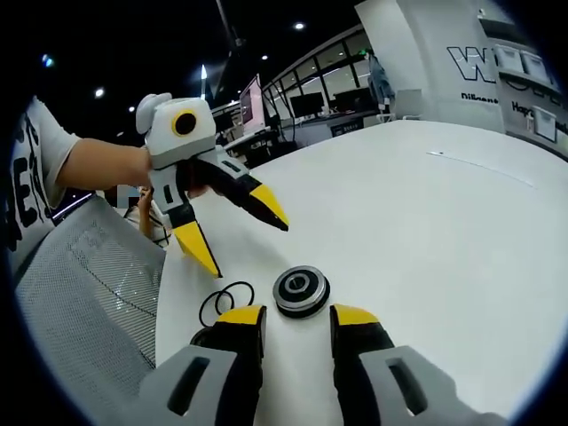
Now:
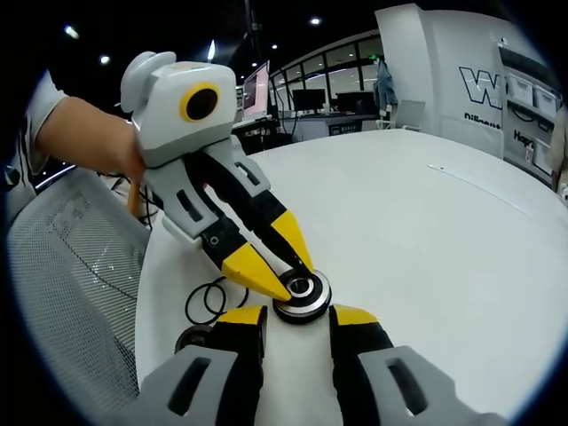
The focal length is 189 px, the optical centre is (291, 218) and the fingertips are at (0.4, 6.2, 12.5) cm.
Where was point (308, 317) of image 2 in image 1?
[306, 311]
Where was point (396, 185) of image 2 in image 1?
[393, 177]
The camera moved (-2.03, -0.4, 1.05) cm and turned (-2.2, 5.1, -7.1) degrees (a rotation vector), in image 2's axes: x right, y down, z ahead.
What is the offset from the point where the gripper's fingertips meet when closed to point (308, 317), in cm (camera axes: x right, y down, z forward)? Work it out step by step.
Same point in image 1: (306, 311)
Lens distortion: small
With the camera's turn undone = (306, 311) rotated by (2.2, -5.1, 7.1) degrees = (278, 302)
Parallax in x = 278 - 308 = -30 px
Pixels from centre = 278 - 291 = -13 px
Depth = (focal length · move right - pixels from centre · move ahead) / parallax = (189 · (-2.03) - (-13) · 1.05) / (-30) = (-383.67 - (-13.65)) / (-30) = -370.02 / (-30) = 12.3 cm
Right of the camera ≈ 1.2 cm
Down from the camera ≈ 7.2 cm
Offset = (right, down, depth) - fingertips = (1.2, 7.2, 12.3) - (0.4, 6.2, 12.5) = (0.8, 1.0, -0.2) cm
Is that point where the fingertips would close? maybe
